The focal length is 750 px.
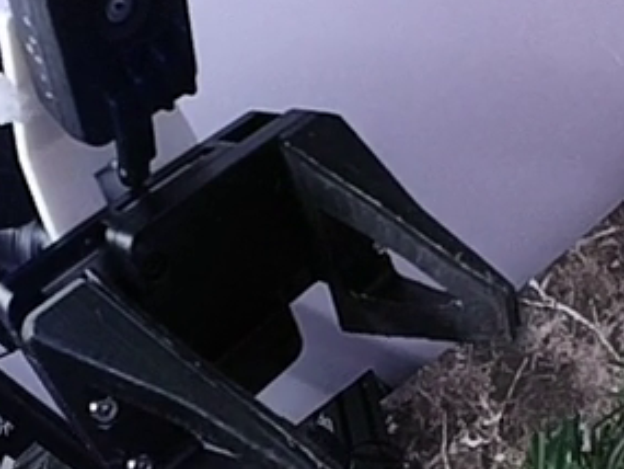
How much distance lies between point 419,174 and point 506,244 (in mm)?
117

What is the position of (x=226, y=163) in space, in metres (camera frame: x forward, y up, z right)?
(0.198, 0.019, -0.023)

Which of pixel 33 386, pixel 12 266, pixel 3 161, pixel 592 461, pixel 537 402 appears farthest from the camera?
pixel 33 386

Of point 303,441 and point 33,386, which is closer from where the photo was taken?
point 303,441

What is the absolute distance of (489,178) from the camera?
2.256 feet

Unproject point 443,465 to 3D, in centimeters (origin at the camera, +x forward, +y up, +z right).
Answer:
(60.1, -19.2, 11.1)

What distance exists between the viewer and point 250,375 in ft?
0.720

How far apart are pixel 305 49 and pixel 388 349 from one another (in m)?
0.316

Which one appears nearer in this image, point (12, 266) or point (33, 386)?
point (12, 266)

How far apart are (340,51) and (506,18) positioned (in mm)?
152

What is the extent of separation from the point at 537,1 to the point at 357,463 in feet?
1.469

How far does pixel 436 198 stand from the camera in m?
0.691

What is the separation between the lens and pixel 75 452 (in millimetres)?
769

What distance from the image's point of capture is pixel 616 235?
2.121 ft

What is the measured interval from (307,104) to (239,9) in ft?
0.332

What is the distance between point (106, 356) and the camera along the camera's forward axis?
164mm

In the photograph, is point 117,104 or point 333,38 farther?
point 333,38

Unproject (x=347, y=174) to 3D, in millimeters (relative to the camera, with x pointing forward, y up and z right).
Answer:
(188, 15, 9)

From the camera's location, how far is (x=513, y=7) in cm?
62.9

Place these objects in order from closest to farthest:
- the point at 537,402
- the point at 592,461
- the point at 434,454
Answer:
the point at 592,461
the point at 537,402
the point at 434,454

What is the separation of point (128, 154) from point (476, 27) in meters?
0.509

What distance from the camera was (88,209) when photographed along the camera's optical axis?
0.659ft

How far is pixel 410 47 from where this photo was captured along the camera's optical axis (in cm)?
63.5
